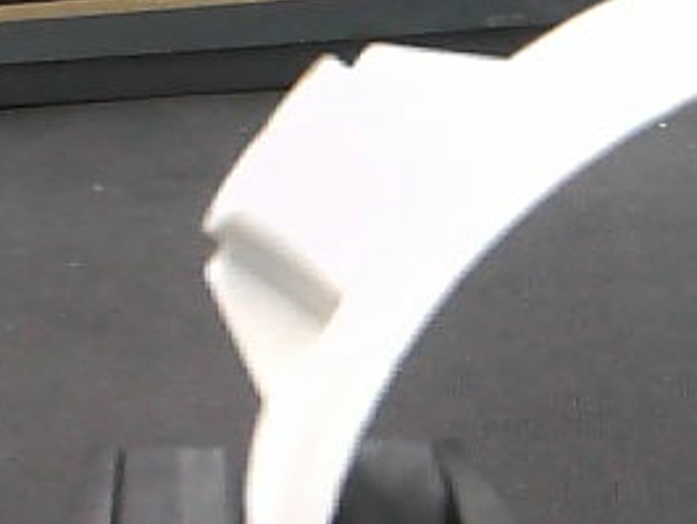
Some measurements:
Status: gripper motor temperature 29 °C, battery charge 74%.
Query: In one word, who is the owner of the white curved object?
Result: Unknown
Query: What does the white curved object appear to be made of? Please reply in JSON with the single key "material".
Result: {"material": "plastic"}
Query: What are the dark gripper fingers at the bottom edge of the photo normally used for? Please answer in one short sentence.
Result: They are normally used for grasping and holding objects.
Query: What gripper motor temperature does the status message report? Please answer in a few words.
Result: 29 °C
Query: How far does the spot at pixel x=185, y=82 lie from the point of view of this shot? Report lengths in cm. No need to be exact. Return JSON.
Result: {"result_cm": 105}
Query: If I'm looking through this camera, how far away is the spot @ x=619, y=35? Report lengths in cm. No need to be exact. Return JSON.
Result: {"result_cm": 10}
